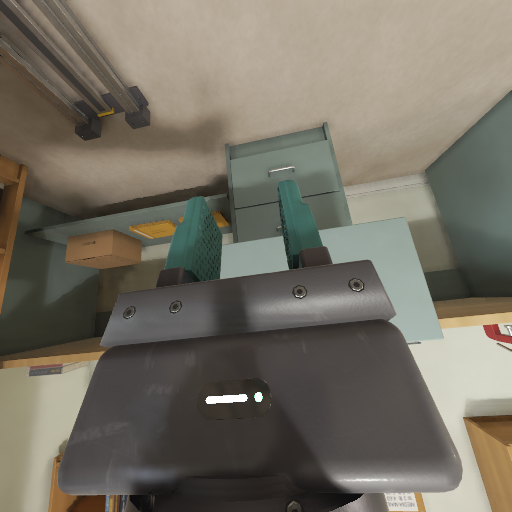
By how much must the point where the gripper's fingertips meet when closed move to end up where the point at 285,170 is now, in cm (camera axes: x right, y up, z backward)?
(12.7, 32.2, -66.6)

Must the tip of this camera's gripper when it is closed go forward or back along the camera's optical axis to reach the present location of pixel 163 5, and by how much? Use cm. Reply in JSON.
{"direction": "forward", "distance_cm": 34.1}

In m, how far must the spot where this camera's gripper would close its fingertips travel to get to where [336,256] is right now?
0.32

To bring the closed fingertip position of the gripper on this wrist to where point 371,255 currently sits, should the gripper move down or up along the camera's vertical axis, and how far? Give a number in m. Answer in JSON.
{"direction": "down", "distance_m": 0.028}

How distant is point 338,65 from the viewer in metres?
0.64

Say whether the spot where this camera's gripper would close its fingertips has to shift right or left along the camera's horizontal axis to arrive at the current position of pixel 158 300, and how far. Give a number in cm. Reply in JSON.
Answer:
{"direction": "left", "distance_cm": 2.9}

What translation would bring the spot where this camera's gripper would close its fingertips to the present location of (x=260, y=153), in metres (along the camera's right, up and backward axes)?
(0.027, 0.433, -0.744)

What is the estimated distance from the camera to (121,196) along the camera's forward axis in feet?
3.89

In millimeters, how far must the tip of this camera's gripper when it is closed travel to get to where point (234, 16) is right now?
700

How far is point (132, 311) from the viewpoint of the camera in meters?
0.07

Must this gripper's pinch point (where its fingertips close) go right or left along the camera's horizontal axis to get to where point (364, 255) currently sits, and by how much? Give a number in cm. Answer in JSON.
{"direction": "right", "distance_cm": 22.5}

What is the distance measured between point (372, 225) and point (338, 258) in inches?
3.92

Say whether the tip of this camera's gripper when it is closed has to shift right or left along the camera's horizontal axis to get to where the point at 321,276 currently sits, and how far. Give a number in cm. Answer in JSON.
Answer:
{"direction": "right", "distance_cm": 2.8}

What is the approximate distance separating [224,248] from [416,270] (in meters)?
0.39

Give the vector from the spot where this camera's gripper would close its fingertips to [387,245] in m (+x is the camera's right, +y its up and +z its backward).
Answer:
(0.270, -0.008, -0.260)

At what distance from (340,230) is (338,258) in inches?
2.39

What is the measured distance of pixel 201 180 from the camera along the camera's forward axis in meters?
1.12

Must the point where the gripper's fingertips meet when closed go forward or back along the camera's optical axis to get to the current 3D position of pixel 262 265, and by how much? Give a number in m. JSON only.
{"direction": "forward", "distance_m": 0.288}

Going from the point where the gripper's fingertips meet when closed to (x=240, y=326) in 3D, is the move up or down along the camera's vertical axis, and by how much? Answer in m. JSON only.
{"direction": "down", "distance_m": 0.051}

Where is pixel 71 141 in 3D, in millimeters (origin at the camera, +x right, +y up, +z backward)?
(-754, 468, -791)
